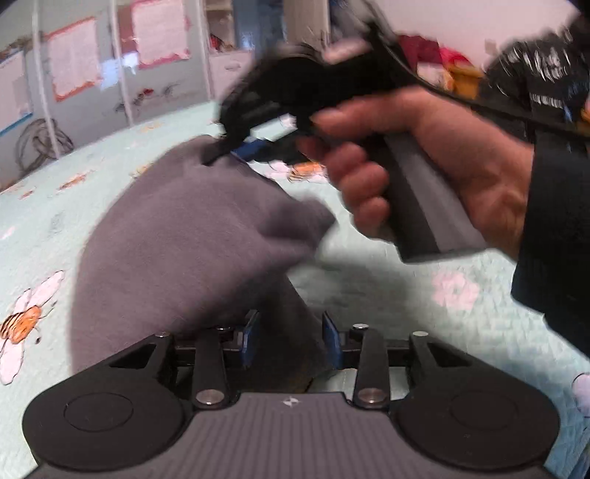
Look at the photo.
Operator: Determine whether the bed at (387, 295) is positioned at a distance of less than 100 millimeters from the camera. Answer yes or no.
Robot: No.
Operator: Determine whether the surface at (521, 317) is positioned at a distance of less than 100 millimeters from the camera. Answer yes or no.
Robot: No.
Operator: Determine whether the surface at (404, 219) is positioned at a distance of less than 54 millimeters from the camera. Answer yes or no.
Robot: No.
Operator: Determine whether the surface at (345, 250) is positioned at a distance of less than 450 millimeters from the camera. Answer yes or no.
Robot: Yes.
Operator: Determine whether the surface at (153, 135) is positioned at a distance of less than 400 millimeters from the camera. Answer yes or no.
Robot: No.
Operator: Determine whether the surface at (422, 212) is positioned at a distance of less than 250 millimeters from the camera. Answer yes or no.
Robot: Yes.
